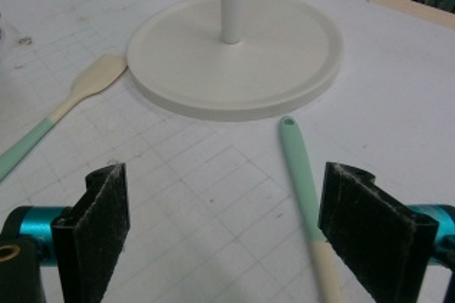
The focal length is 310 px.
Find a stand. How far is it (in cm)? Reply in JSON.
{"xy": [233, 58], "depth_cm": 28.4}
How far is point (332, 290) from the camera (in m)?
0.16
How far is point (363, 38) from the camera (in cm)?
30.5
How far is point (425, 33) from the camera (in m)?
0.30
